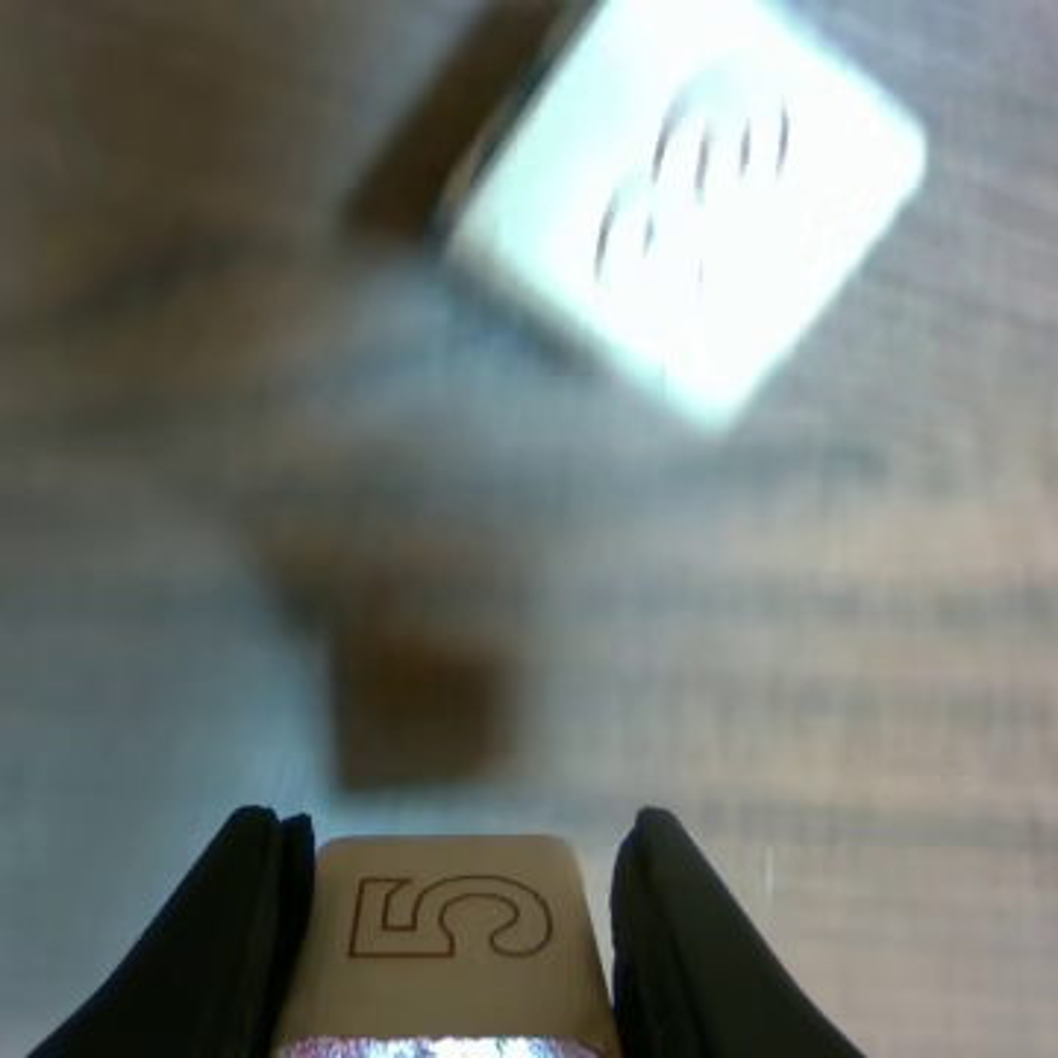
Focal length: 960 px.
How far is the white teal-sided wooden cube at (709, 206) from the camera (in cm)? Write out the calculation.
Real size: about 3.0 cm
Edge pixels: (544, 80), (831, 299)
Size in pixels = sqrt((831 - 544)^2 + (299 - 80)^2) = 361 px
Distance from the camera = focal length * real size / size in pixels = 960 * 3.0 / 361 = 8.0 cm
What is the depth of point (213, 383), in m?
0.109
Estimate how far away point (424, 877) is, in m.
0.087
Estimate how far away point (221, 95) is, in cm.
9.9
